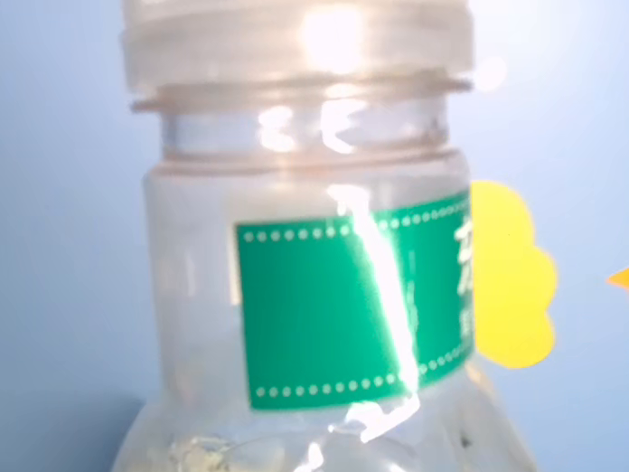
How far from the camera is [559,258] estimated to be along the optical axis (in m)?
0.529

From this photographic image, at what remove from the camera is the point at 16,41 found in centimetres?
41.7

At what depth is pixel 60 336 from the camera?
519 mm

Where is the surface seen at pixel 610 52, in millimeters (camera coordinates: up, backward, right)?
(131, -452, 229)

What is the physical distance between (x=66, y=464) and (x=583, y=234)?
1.662 ft

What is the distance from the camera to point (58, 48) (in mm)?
420

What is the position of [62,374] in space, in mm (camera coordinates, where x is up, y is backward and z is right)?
(-111, -537, -214)

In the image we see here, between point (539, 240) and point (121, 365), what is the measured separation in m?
0.376

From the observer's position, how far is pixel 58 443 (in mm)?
567

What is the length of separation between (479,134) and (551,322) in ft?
0.647

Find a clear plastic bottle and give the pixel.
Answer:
(313,294)

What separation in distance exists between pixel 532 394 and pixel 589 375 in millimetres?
60

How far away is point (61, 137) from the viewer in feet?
1.466

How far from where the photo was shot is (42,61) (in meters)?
0.423

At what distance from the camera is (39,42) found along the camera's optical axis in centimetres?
41.8
